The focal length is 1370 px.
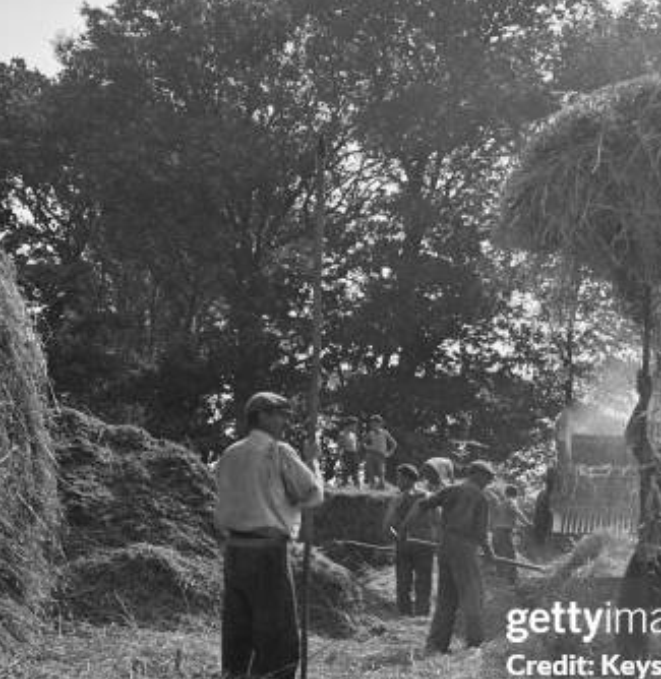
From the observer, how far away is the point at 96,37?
102 feet

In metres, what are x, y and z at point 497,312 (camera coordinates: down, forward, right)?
(-0.60, 29.89, 3.64)

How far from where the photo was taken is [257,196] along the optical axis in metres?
31.2

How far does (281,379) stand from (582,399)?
6.43 metres

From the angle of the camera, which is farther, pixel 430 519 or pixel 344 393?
pixel 344 393

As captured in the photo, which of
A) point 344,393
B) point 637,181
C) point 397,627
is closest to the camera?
point 637,181

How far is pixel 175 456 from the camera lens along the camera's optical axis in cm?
1342

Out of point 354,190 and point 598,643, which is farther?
point 354,190

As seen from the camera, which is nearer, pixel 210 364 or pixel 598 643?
pixel 598 643

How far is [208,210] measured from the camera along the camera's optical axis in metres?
30.6

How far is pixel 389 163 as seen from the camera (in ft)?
101

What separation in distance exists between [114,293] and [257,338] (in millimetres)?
5116

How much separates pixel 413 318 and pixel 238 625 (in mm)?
22197

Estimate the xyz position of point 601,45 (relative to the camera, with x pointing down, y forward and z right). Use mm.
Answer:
(-6288, 29648, 5804)

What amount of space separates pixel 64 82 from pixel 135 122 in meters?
2.52

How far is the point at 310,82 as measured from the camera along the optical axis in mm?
30930

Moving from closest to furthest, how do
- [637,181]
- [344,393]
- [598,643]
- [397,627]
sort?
[637,181]
[598,643]
[397,627]
[344,393]

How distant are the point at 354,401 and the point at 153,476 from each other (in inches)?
631

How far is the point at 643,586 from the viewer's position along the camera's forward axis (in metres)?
8.15

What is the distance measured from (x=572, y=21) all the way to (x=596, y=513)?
668 inches

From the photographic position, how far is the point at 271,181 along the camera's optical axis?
30.5 metres

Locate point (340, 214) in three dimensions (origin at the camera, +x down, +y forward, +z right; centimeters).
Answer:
(-281, 3115, 24)

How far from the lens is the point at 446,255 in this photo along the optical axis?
30.2 m
